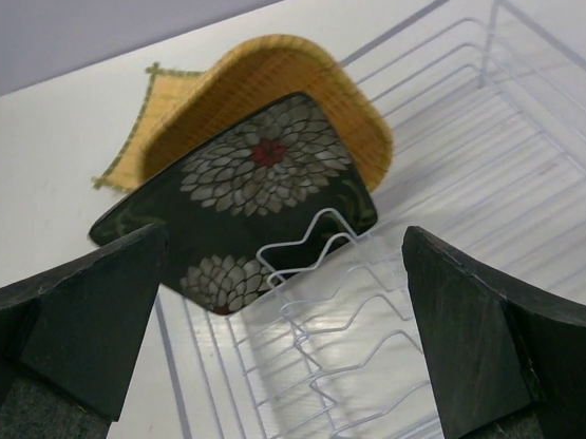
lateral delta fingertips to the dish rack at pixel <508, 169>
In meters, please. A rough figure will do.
0.21m right.
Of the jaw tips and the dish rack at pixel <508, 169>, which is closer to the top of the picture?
The dish rack at pixel <508, 169>.
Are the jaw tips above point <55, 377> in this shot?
Yes.
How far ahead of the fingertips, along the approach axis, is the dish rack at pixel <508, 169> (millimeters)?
189mm.
